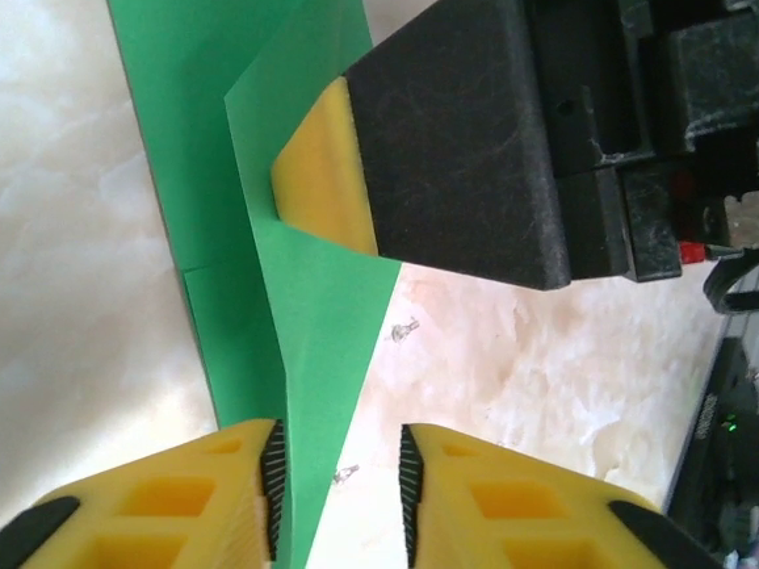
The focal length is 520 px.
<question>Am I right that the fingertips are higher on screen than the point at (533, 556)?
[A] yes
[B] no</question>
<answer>A</answer>
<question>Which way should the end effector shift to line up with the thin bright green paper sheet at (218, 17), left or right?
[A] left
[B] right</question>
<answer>A</answer>
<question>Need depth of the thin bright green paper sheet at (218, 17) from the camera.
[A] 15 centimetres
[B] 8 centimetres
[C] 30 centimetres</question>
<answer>A</answer>
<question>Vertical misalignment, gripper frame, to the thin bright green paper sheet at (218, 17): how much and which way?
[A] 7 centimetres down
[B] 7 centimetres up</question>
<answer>B</answer>
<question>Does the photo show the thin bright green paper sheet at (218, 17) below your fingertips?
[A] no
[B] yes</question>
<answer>A</answer>
